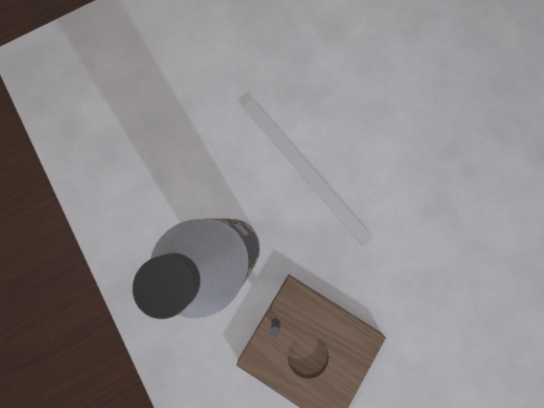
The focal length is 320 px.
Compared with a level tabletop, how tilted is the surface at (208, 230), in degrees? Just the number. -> 64
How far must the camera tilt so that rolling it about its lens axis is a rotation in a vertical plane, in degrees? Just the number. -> 87
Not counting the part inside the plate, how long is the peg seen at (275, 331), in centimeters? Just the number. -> 2.7
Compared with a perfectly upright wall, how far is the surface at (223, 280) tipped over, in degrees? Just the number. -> 26
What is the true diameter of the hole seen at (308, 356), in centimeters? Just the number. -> 4.3
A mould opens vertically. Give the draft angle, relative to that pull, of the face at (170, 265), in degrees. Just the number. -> 90
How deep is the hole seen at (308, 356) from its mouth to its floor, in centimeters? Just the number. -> 0.9
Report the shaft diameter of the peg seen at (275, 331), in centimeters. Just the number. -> 0.9
